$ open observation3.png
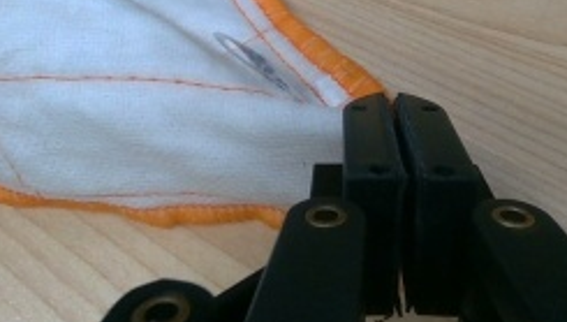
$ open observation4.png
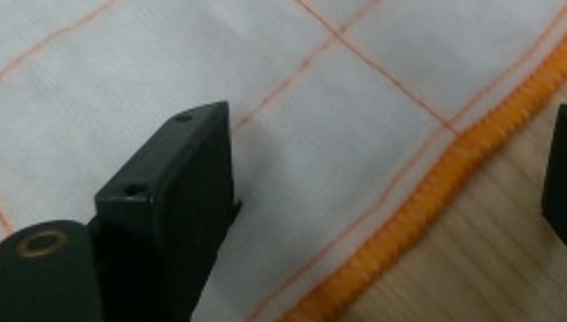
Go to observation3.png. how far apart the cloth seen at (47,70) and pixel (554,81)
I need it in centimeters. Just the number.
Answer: 13.5
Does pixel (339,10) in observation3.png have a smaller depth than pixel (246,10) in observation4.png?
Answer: No
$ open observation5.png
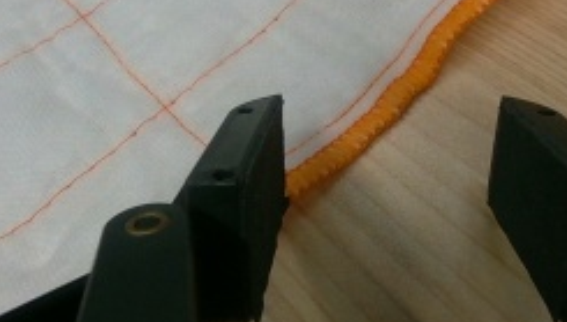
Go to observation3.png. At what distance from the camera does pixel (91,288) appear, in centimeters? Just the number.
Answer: 13.7
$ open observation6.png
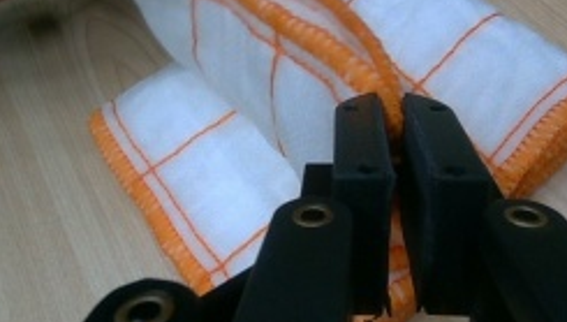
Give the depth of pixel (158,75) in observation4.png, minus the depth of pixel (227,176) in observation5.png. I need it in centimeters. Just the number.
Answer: 4.9
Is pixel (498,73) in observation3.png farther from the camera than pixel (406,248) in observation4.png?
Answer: Yes
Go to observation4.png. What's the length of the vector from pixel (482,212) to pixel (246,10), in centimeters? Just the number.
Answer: 7.4
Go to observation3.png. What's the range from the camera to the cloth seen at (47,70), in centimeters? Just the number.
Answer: 13.2
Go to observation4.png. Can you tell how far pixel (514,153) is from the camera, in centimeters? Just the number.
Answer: 10.7
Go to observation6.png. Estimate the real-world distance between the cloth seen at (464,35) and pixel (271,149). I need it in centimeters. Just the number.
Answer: 7.4
